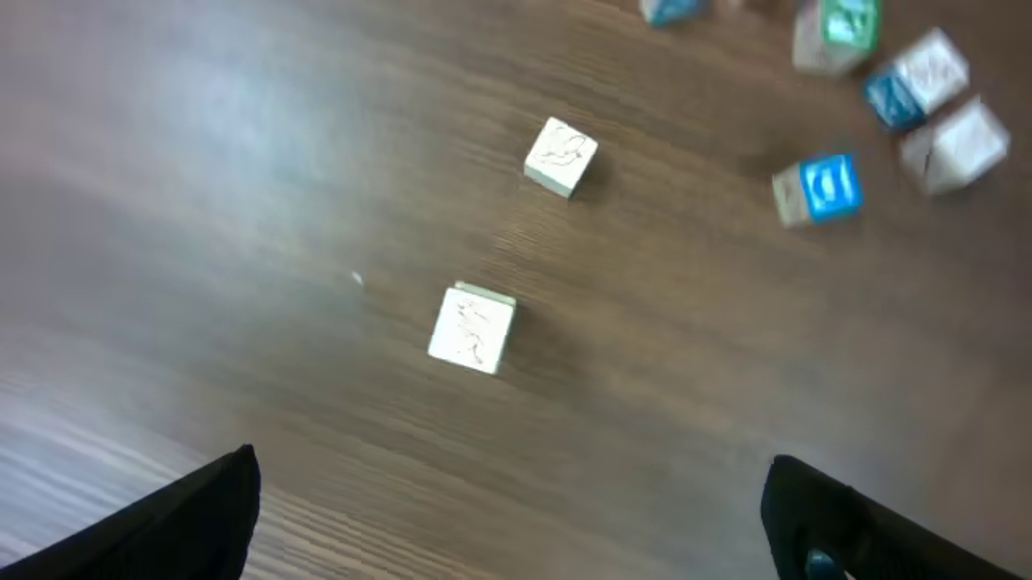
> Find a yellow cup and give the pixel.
I don't see a yellow cup.
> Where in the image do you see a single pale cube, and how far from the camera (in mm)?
(561,157), 287 mm
